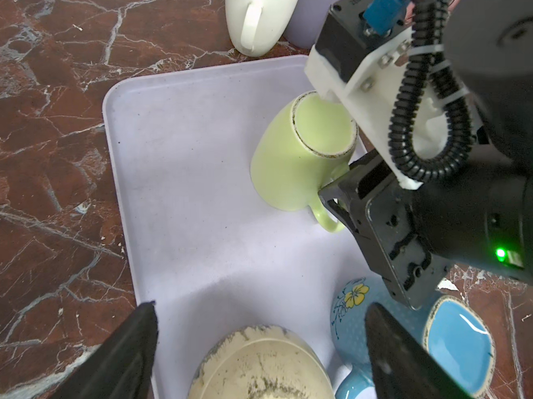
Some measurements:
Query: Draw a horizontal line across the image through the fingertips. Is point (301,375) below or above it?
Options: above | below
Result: below
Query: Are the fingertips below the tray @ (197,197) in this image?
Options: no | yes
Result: yes
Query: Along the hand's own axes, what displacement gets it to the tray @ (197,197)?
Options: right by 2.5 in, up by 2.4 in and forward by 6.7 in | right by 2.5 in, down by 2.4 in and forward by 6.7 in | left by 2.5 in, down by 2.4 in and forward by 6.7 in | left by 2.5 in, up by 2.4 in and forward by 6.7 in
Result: left by 2.5 in, down by 2.4 in and forward by 6.7 in
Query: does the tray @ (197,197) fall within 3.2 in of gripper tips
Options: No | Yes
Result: No
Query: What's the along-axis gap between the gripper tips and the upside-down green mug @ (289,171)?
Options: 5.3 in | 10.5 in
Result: 5.3 in
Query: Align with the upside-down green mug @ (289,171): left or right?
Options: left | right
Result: right
